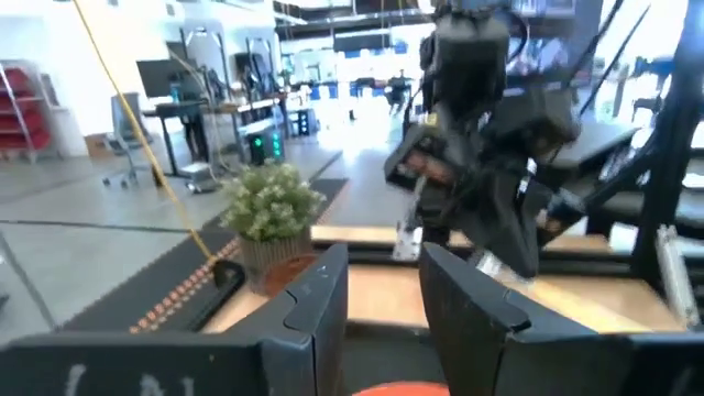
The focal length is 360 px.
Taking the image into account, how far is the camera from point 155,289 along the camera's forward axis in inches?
87.25

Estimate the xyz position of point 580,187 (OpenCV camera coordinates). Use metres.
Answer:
(0.546, -0.035, 0.858)

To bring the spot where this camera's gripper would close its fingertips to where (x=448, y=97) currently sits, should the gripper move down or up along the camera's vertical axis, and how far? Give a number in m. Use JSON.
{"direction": "up", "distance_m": 0.111}

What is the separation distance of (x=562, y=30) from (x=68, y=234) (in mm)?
3869

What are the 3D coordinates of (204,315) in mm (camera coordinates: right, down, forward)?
(-250, 187, 587)

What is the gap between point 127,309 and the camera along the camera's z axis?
203.3 cm

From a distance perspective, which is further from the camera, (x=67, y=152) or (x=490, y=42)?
(x=67, y=152)

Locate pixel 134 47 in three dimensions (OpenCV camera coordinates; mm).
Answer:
(-3135, -2192, 5015)

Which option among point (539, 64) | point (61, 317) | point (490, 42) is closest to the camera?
point (490, 42)

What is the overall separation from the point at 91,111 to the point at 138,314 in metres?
4.95

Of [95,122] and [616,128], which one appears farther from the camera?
[95,122]

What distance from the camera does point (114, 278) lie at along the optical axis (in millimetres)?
2389

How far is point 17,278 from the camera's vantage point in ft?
8.05

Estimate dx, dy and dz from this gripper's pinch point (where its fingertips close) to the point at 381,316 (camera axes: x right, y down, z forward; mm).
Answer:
(32, 167, 469)

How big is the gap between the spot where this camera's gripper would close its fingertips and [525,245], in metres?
0.18

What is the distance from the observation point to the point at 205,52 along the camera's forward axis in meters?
5.02

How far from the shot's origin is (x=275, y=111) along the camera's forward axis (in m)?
5.46

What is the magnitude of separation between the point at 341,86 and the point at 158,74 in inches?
99.45

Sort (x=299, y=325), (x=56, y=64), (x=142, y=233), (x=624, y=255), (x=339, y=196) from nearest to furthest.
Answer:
1. (x=299, y=325)
2. (x=624, y=255)
3. (x=142, y=233)
4. (x=339, y=196)
5. (x=56, y=64)

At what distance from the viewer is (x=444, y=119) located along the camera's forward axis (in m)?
0.31

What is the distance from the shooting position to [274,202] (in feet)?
1.92

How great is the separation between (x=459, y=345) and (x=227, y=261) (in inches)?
27.32

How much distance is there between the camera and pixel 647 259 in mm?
600

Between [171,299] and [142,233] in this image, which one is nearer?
[171,299]

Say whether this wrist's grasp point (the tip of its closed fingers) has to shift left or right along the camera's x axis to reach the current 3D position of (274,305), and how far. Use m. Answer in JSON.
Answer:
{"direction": "left", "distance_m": 0.025}

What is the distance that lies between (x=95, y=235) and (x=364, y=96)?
12.860 ft

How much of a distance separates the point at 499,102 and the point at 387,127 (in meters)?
5.42
